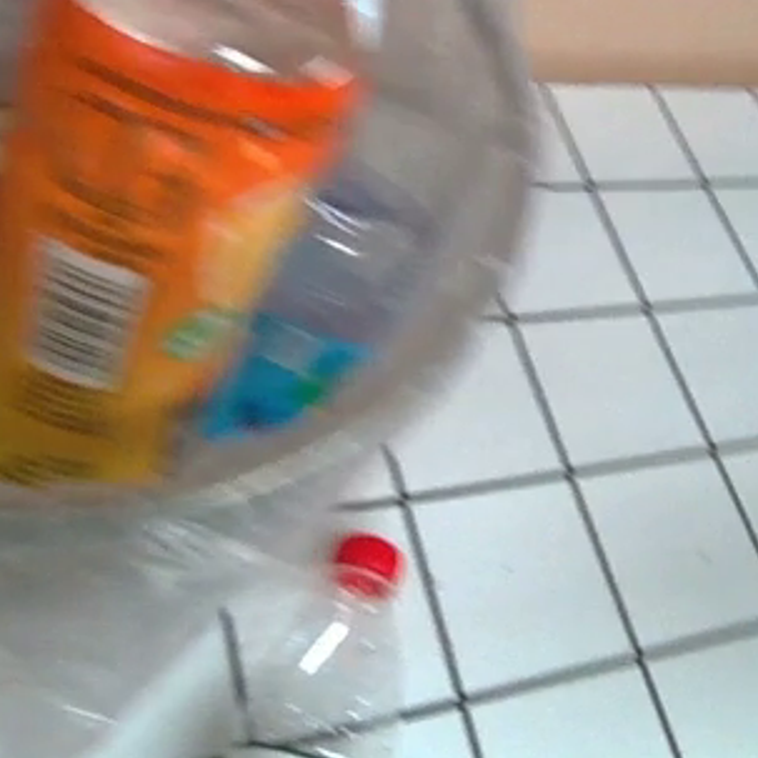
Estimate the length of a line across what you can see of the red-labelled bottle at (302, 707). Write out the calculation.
Actual size ≈ 6.8 cm
Edges: (248, 692), (394, 734)
Size in the image = √((394 − 248)² + (734 − 692)²) = 152 px
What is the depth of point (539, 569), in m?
0.505
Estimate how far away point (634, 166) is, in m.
0.709
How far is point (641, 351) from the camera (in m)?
0.610
